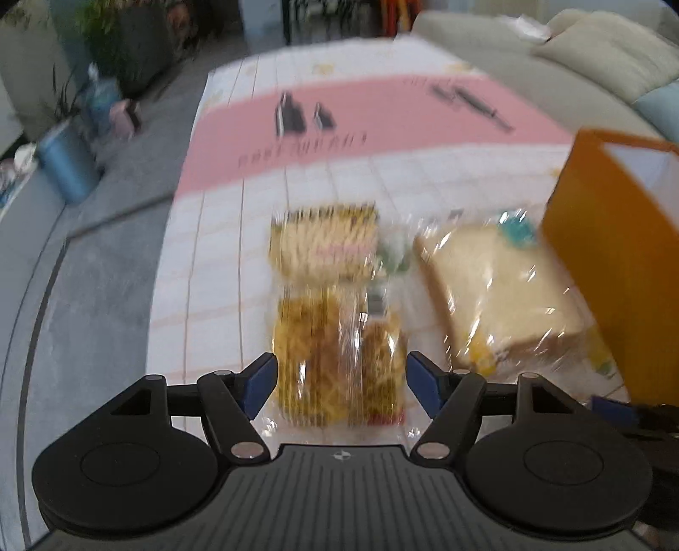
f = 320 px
I'm trying to tell which is farther from the camera, the surface at [77, 298] or the surface at [537, 347]. Reply in plain English. Comparing the surface at [537, 347] and the surface at [77, 298], the more distant object is the surface at [77, 298].
What distance is the surface at [326, 434] from the camera at? Give it in inches. Reply in plain English. In camera coordinates, the surface at [326, 434] has a depth of 7.0 inches.
Find how much deeper the surface at [385, 50] is than the surface at [436, 146] in this image. Give it in inches. Reply in plain English. Relative to the surface at [436, 146], the surface at [385, 50] is further back by 11.3 inches.
Estimate depth: the surface at [337, 92]. Give it in inches. Reply in plain English. The range from the camera to the surface at [337, 92] is 18.3 inches.
From the viewpoint of this shot, is the surface at [411, 347] under 5 inches away? Reply YES or NO. NO
Tell me the distance between the surface at [537, 347] and the surface at [385, 50]. Give it in inches. Reply in plain English. As the crow flies, the surface at [537, 347] to the surface at [385, 50] is 30.8 inches.
